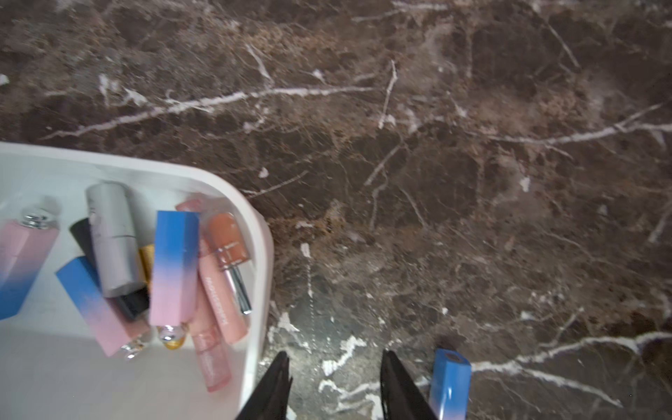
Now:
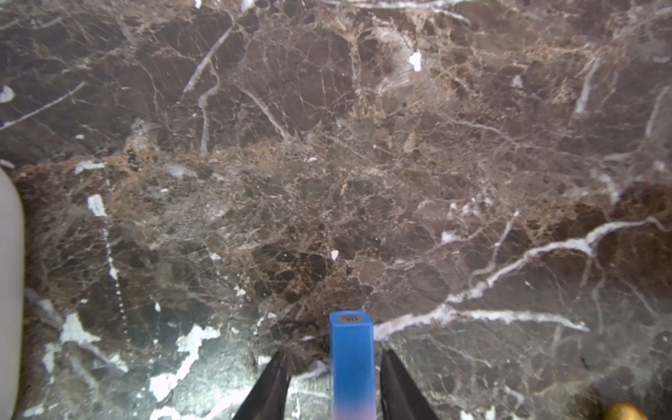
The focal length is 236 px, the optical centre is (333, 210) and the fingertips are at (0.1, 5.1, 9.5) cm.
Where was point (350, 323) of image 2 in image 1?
[454, 361]
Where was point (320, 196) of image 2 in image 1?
[441, 269]
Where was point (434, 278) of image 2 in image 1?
[510, 342]
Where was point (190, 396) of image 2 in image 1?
[344, 377]
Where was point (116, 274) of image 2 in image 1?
[311, 294]
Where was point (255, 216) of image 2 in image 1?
[397, 274]
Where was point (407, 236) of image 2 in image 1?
[496, 309]
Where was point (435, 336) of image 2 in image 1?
[504, 381]
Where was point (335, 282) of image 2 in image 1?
[442, 329]
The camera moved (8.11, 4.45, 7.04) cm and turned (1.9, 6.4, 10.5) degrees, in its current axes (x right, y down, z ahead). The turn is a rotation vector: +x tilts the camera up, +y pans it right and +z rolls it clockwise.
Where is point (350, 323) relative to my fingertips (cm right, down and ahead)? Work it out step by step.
In image 1: (454, 361)
Lens distortion: small
With the camera's turn undone = (454, 361) rotated by (-1.9, -6.4, -10.5) degrees = (449, 342)
Disparity in x = 449 - 350 = 99 px
Pixels from centre = 449 - 333 = 116 px
Depth = (focal length · move right - pixels from centre · move ahead) / disparity = (236 · 8.11 - 116 · 7.04) / 99 = (1913.96 - 816.64) / 99 = 1097.32 / 99 = 11.1 cm
Right of the camera ≈ 0.8 cm
Down from the camera ≈ 4.9 cm
Offset = (right, down, depth) - fingertips = (0.8, 4.9, 11.1) - (0.1, 5.1, 9.5) = (0.7, -0.2, 1.6) cm
Between the fingers? maybe
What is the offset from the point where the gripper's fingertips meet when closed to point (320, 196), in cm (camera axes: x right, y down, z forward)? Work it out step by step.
In image 1: (441, 269)
Lens distortion: small
With the camera's turn undone = (441, 269) rotated by (-1.9, -6.4, -10.5) degrees = (420, 257)
Disparity in x = 420 - 320 = 100 px
Pixels from centre = 420 - 333 = 87 px
Depth = (focal length · move right - pixels from centre · move ahead) / disparity = (236 · 8.11 - 87 · 7.04) / 100 = (1913.96 - 612.48) / 100 = 1301.48 / 100 = 13.0 cm
Right of the camera = (x - centre x) · depth / focal length = (320 - 333) · 13.0 / 236 = -0.7 cm
Down from the camera = (y - centre y) · depth / focal length = (196 - 210) · 13.0 / 236 = -0.8 cm
Offset = (right, down, depth) - fingertips = (-0.7, -0.8, 13.0) - (0.1, 5.1, 9.5) = (-0.8, -5.9, 3.5) cm
Between the fingers? no
